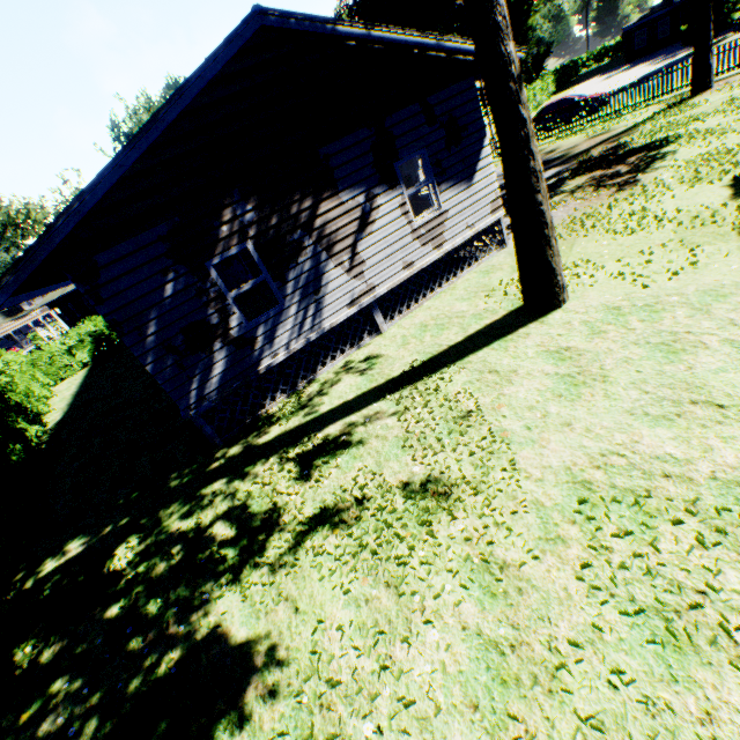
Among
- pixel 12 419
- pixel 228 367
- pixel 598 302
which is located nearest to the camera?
pixel 598 302

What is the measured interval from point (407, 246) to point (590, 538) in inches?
306

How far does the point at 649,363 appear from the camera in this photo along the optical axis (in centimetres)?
541

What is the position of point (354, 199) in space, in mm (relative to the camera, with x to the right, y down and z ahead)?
(-364, -3979, 8633)

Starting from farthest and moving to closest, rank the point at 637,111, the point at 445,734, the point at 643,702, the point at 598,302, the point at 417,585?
the point at 637,111 → the point at 598,302 → the point at 417,585 → the point at 445,734 → the point at 643,702

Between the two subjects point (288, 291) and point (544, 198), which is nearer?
point (544, 198)

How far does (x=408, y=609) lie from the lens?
3990 mm

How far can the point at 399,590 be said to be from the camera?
161 inches

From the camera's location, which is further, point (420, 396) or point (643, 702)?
point (420, 396)

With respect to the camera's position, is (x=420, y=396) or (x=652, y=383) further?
(x=420, y=396)

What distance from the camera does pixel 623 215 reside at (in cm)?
987

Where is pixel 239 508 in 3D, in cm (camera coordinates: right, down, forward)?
(-228, 242, 649)

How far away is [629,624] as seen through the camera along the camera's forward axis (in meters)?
3.17

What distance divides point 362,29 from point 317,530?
9230 mm

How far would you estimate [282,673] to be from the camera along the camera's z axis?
398 cm

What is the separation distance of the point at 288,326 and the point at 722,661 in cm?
808

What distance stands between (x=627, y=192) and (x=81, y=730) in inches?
635

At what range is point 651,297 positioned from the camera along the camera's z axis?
6613mm

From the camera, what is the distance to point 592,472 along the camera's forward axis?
4.41 m

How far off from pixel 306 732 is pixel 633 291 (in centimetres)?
817

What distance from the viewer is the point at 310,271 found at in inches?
337

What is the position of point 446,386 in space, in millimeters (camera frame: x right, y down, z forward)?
(1438, 313, 6918)

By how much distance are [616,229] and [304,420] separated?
9.06 meters
